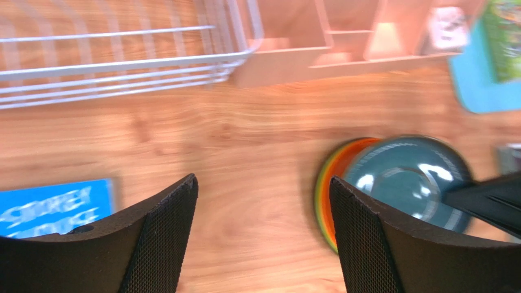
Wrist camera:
Query: How far from the tips of my gripper is the green plate at (319, 206), in m? Tell me briefly.
Result: Around 0.171 m to the green plate at (319, 206).
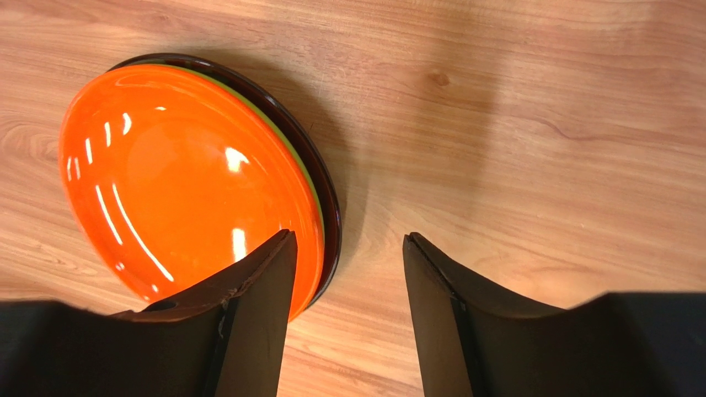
Query: How far from the tips of my gripper is the dark red plate at (328, 203), in m? Tell me briefly.
Result: Around 0.022 m to the dark red plate at (328, 203).
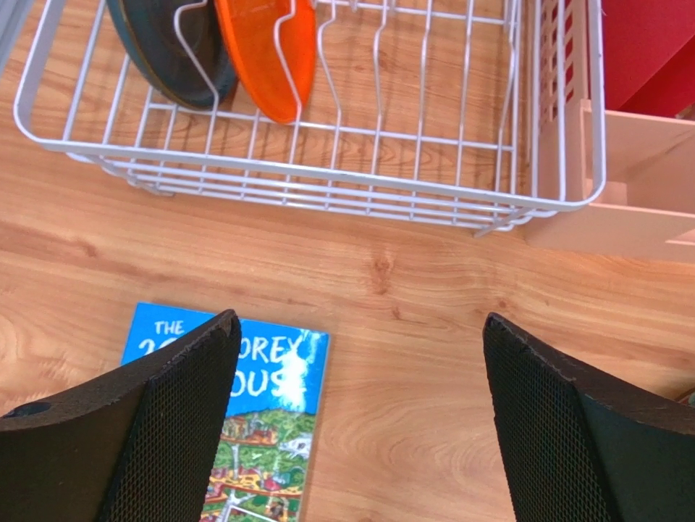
Query: How far from the tips of my gripper is the orange plate at (270, 43), in m? Tell me briefly.
Result: Around 0.216 m to the orange plate at (270, 43).
